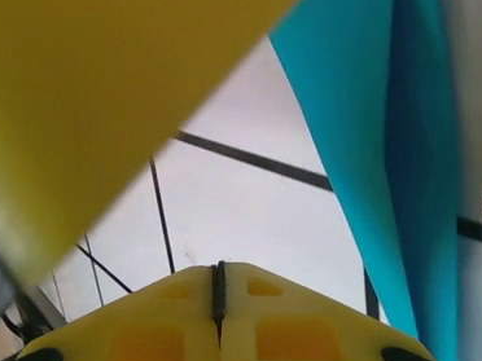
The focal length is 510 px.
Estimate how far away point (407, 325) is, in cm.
11.2
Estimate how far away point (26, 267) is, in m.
0.04
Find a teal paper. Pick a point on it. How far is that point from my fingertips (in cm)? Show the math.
Where the fingertips would meet: at (219, 293), depth ≈ 9.3 cm
Teal paper: at (423, 126), depth ≈ 9.7 cm
Ahead = object depth − fingertip depth = 9.7 − 9.3 = 0.4 cm
Right of the fingertips ≈ 3.9 cm
Down from the fingertips ≈ -3.0 cm
Straight-line distance = √(ahead² + right² + down²) = √(0.4² + 3.9² + (-3.0)²) = 4.9 cm
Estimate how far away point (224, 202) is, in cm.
16.5
